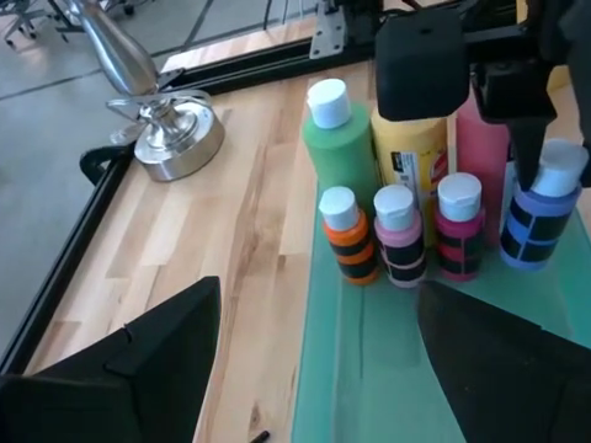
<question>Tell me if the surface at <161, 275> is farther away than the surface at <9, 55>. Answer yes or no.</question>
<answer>No.</answer>
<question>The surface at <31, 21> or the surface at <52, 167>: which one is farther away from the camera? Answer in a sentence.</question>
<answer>The farther one is the surface at <31, 21>.</answer>
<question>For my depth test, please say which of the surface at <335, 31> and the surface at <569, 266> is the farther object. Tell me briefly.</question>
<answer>Probably the surface at <335, 31>.</answer>
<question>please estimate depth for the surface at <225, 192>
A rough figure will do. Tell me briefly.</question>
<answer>49 cm, roughly.</answer>
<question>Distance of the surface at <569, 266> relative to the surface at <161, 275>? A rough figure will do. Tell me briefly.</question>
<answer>roughly 38 cm</answer>
